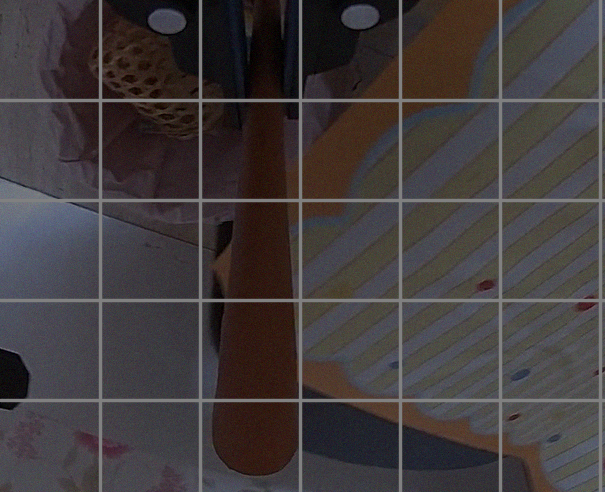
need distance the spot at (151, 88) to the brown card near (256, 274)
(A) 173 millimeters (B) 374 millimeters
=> (B)
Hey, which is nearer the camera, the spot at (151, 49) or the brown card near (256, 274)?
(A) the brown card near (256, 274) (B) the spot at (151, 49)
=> (A)
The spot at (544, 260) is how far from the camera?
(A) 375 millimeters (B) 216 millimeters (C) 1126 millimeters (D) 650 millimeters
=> (B)
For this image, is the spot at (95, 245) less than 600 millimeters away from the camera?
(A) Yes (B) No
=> (B)
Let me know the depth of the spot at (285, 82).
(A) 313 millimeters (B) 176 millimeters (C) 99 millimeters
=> (C)
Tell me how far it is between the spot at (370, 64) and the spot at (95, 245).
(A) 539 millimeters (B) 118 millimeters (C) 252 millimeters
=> (A)
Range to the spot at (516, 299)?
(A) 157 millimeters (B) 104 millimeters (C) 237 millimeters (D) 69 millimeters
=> (C)
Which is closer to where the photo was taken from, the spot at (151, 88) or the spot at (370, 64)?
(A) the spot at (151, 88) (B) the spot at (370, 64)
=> (A)
